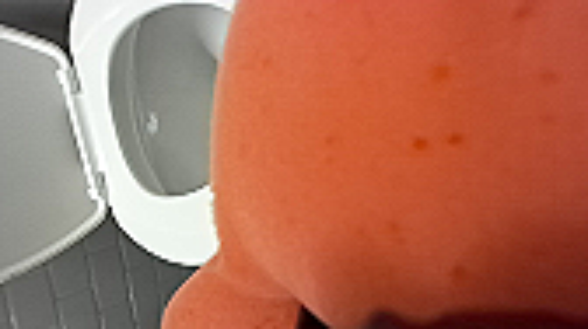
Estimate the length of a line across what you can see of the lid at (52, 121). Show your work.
Actual size ~ 31.2 cm
Opposite edges: (52, 47), (52, 253)
Size in the image = 253 - 47 = 206 px
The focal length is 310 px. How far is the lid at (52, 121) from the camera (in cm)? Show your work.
Depth = focal length * actual size / size in the image = 310 * 31.2 / 206 = 47.0 cm
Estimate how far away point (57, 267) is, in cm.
70.0
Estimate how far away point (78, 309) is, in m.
0.74
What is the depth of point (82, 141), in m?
0.47
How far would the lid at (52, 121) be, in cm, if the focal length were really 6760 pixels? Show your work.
Depth = focal length * actual size / size in the image = 6760 * 31.2 / 206 = 1023.8 cm
